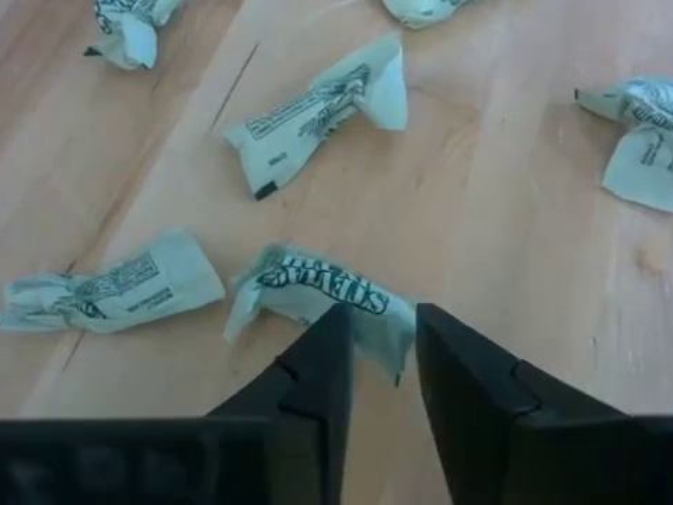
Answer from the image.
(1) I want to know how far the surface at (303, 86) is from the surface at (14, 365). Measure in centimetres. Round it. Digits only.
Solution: 11
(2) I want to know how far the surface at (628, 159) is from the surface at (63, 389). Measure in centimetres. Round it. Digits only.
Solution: 17
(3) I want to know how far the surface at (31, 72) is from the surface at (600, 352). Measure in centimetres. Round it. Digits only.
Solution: 19
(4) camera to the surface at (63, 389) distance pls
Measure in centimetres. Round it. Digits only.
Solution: 11
